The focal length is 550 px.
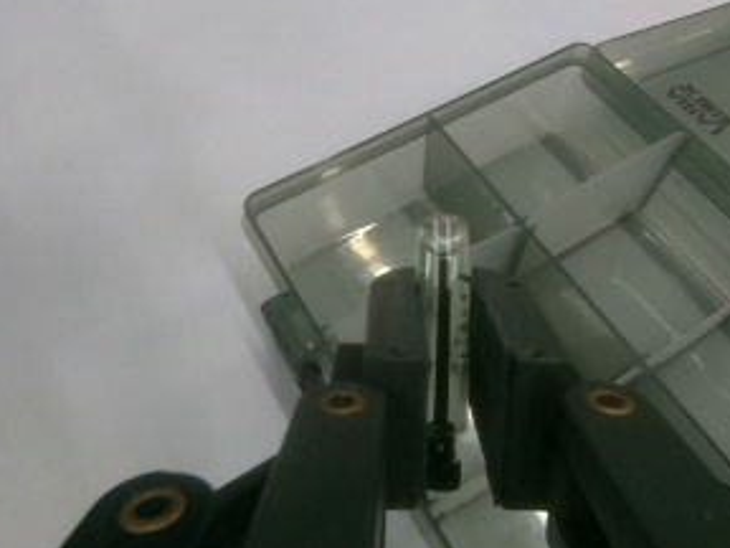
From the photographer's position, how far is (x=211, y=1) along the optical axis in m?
0.27

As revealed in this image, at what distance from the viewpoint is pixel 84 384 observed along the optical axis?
0.587ft

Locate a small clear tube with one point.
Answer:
[442,244]

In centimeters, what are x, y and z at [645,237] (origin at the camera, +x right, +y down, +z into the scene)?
(10.1, -1.3, 19.4)

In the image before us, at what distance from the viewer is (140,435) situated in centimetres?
17.0

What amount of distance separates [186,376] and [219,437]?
0.02 metres

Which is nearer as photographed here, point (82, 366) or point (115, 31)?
point (82, 366)

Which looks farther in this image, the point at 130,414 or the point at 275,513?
the point at 130,414

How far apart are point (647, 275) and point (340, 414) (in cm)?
16.0

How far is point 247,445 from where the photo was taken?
6.58 inches

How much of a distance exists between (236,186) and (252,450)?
0.329 feet

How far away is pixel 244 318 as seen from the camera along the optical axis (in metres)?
0.19

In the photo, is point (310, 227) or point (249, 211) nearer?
point (249, 211)

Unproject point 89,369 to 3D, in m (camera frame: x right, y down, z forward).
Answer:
(-0.088, 0.031, 0.181)

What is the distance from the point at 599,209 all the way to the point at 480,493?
0.318ft

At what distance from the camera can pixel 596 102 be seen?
0.20m

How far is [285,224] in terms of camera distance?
0.17 metres

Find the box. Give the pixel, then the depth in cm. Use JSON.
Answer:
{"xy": [363, 183], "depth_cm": 18.0}

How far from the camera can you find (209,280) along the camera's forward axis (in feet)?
0.64
